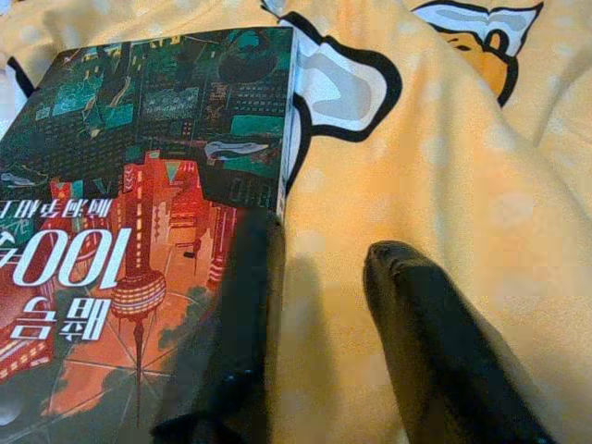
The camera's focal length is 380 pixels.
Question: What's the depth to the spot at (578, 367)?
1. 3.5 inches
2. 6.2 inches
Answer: 1

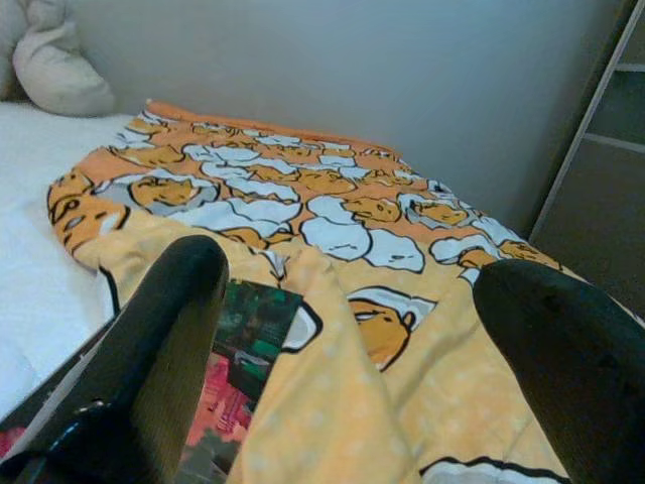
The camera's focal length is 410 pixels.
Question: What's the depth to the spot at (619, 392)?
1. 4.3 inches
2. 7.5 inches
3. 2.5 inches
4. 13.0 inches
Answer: 3

